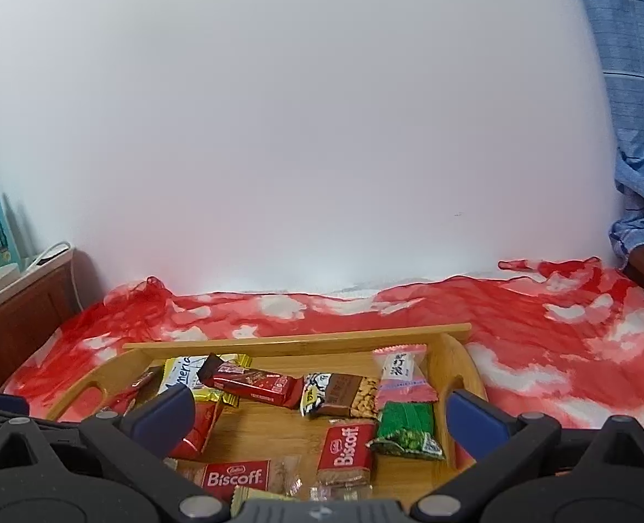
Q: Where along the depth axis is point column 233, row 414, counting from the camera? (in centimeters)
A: 32.0 cm
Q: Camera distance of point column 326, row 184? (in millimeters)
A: 591 mm
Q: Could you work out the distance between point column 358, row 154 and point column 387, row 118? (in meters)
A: 0.066 m
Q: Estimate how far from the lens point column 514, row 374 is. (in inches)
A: 12.3 in
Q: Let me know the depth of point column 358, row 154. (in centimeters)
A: 56.6 cm
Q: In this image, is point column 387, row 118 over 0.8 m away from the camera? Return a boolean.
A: false
